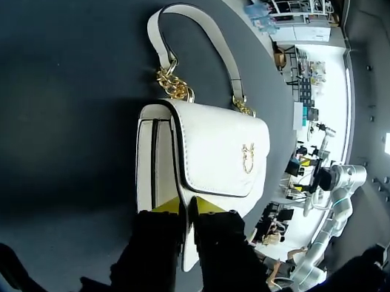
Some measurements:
(1) Where along the depth axis is the handle at pixel (213, 36), counting from the camera?
Solution: Approximately 0.181 metres
(2) What's the range from the camera to point (296, 38)?
Solution: Approximately 2.906 metres
(3) Need the farther of point (113, 32) and point (310, 223) from the camera.
Solution: Point (310, 223)
(4) Quick check: how far is the handle at pixel (213, 36) from point (296, 38)?
Solution: Approximately 4.870 metres
(5) Determine the distance from point (181, 159) to point (310, 223).
Solution: Approximately 5.398 metres
(6) Quick sanity check: point (202, 126) more than 0.051 metres out from the camera? Return a boolean.
Solution: True
(7) What's the depth to point (160, 39)?
Solution: Approximately 0.115 metres
